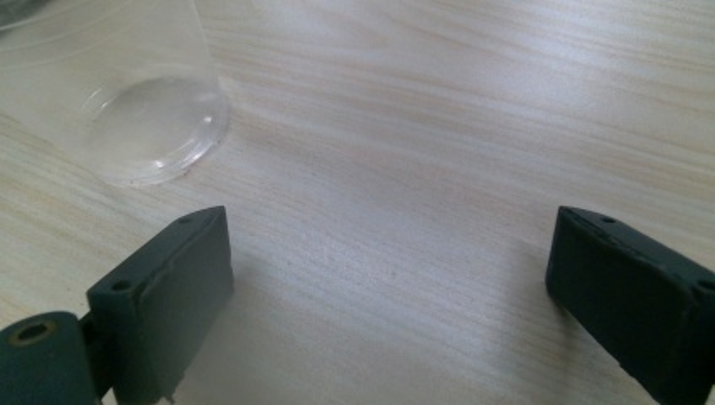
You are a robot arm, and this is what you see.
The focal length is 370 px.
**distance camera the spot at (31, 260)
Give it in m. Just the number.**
0.105

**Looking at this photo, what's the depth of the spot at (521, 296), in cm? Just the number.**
10.1

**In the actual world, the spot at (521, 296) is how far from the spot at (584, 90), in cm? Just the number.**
8.6

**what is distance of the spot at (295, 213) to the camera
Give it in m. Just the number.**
0.113

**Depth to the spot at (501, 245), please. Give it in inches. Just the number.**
4.3

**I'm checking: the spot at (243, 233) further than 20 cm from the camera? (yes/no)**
no

